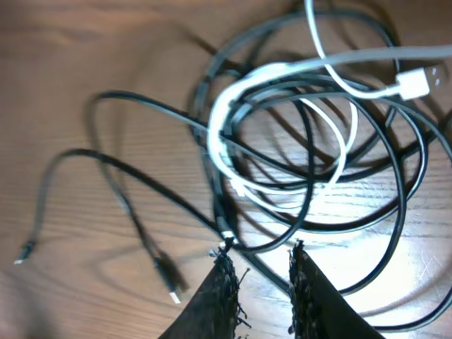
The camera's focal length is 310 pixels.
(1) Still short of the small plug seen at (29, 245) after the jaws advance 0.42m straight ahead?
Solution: No.
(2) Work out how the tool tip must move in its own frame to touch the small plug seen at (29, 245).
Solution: Left: 0.264m, down: 0.158m and forward: 0.210m.
